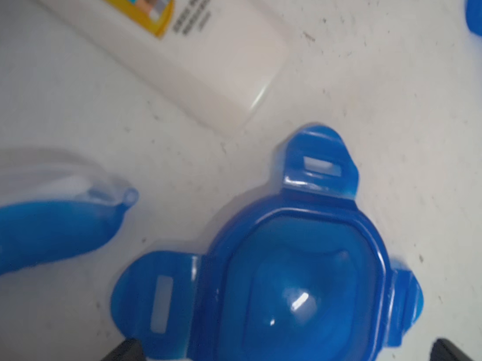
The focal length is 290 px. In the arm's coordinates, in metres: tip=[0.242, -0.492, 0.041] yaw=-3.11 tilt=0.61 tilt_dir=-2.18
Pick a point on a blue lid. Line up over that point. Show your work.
Blue lid: pixel (283, 310)
Going straight down, the gripper lands at: (254, 323)
Gap right in the image ≈ 0.012 m
Gap up in the image ≈ 0.003 m
Image right, in the arm's axes = (cos(yaw), sin(yaw)) = (cos(-3.11), sin(-3.11)) = (-1.000, -0.032)
Image up, in the arm's axes = (-sin(yaw), cos(yaw)) = (0.032, -1.000)
Move = gap right × image right + gap up × image up = 0.012 × (-1.000, -0.032) + 0.003 × (0.032, -1.000) = (-0.012, -0.003) m
Goal = tip + move = (0.242, -0.492) + (-0.012, -0.003) = (0.230, -0.495) m
Distance to move = √((-0.012)² + (-0.003)²) = 0.012 m
Lined up to begin with (within 0.02 m)? 0.012 < 0.02, so yes
